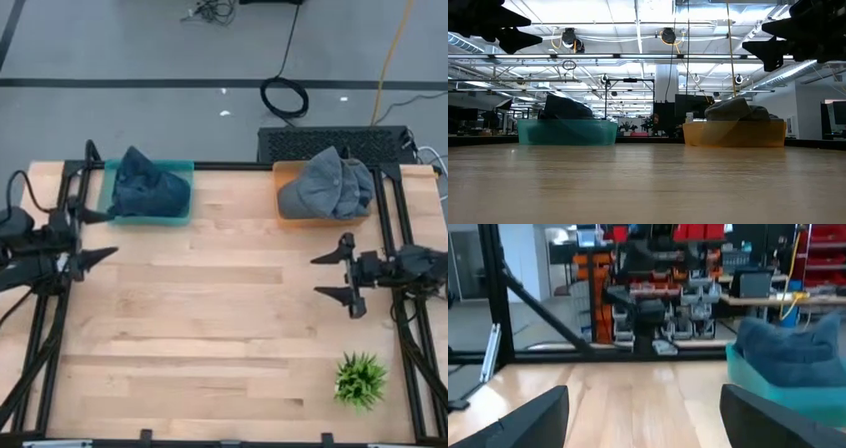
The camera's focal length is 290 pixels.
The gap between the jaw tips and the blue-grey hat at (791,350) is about 45cm.
